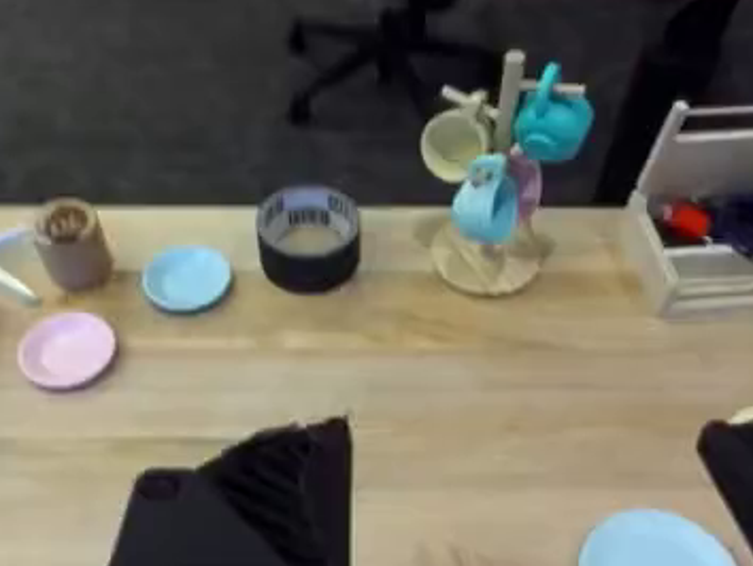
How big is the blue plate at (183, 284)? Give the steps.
Physical size ≈ 7.9 cm
Opposite edges: (143, 279), (230, 279)
Size in the image = 230 − 143 = 87 px
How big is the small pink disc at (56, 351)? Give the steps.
Physical size ≈ 8.0 cm
Opposite edges: (18, 351), (113, 351)
Size in the image = 113 − 18 = 95 px
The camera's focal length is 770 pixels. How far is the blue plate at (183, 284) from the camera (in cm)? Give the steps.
Distance from the camera = focal length × physical size ÷ size in the image = 770 × 7.9 ÷ 87 = 69.9 cm
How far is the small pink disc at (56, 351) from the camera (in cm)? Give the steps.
Distance from the camera = focal length × physical size ÷ size in the image = 770 × 8.0 ÷ 95 = 64.8 cm
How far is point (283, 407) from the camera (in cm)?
63.4
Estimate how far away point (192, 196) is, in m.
1.999
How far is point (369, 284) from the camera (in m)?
0.717
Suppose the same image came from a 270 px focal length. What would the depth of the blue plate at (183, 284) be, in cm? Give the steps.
Distance from the camera = focal length × physical size ÷ size in the image = 270 × 7.9 ÷ 87 = 24.5 cm
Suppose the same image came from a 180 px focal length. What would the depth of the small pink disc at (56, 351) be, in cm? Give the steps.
Distance from the camera = focal length × physical size ÷ size in the image = 180 × 8.0 ÷ 95 = 15.2 cm
